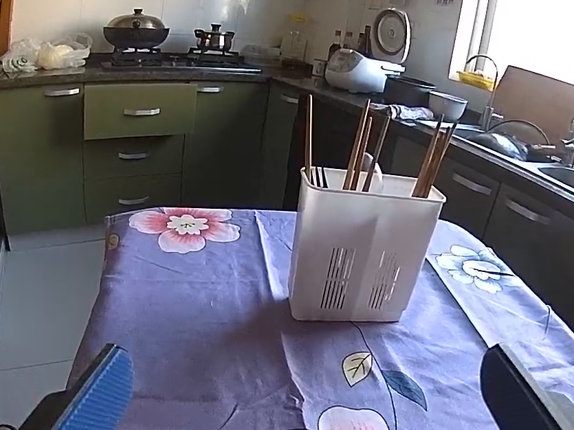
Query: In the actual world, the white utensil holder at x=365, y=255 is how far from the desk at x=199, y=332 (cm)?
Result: About 18.7 cm, straight-line.
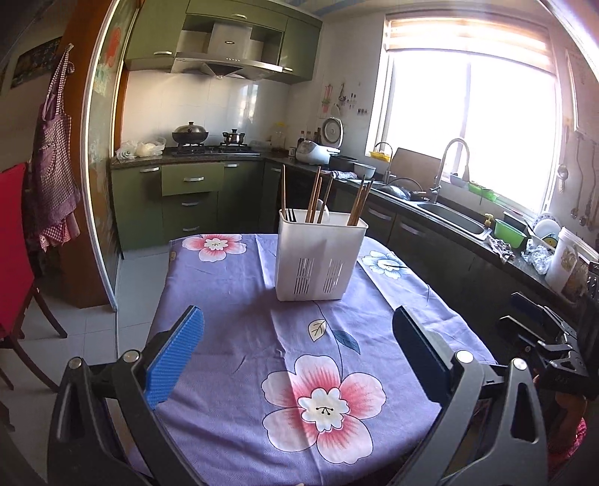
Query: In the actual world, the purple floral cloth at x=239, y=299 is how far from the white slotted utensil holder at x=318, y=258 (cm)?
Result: About 16.0 cm, straight-line.
